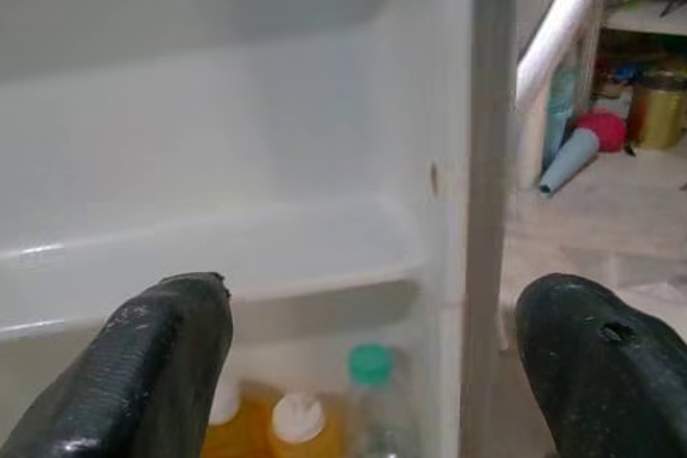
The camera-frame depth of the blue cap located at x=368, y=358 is 43.3 cm.
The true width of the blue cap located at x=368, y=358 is 3.3 cm.
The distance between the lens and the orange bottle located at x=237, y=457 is 46.7 cm.
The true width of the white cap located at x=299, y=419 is 4.1 cm.
